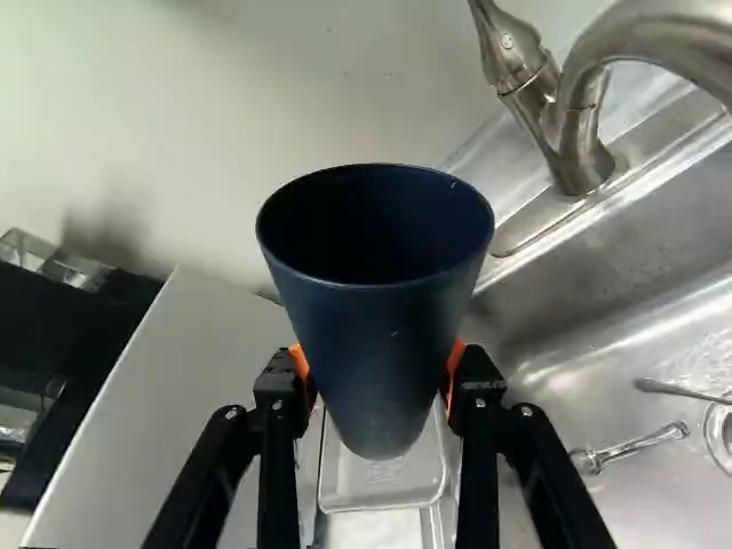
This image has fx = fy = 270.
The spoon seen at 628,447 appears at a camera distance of 31.9 centimeters.
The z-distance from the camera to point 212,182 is 40.5 centimeters.
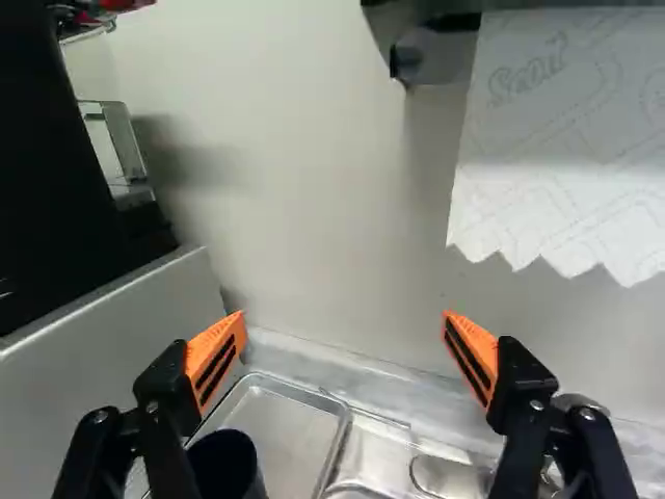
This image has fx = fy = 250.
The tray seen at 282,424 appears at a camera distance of 45.0 centimeters.
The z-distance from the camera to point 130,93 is 39.3 centimeters.
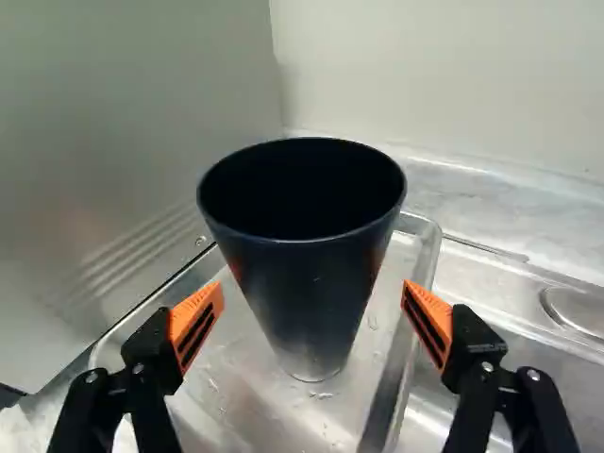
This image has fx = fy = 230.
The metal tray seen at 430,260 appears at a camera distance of 24.6 centimeters.
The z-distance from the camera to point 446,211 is 30.5 centimeters.
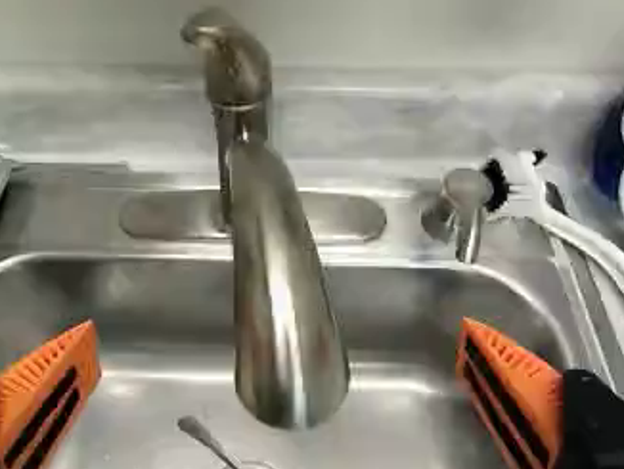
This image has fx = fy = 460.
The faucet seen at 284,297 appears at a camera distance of 19.0 centimeters.
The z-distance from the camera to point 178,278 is 43.9 centimeters.
